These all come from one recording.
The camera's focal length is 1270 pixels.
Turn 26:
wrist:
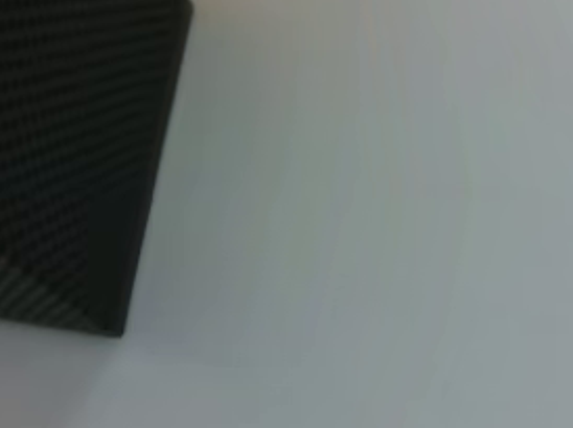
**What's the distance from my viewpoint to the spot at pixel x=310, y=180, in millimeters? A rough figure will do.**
239mm

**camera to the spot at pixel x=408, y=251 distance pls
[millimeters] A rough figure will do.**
233mm

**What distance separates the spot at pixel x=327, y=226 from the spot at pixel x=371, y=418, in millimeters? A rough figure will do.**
36mm

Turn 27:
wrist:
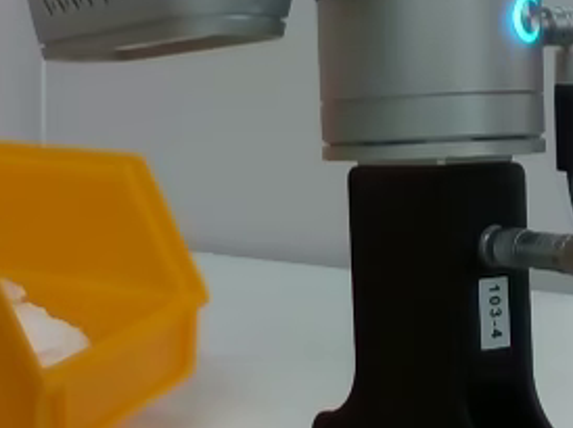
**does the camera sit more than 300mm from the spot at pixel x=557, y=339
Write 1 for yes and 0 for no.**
1

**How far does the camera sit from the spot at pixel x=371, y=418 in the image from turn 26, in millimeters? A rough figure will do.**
224mm

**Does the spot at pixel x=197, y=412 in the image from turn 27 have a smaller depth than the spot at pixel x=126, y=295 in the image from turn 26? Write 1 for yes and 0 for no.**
0

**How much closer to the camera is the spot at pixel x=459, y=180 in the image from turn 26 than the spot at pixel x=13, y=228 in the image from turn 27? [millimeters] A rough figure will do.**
341mm

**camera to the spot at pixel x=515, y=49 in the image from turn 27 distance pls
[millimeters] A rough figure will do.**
275mm

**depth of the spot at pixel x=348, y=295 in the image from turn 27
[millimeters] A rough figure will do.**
801mm

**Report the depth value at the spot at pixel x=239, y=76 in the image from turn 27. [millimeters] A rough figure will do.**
879mm

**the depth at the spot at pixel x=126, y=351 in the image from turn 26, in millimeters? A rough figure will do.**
235mm

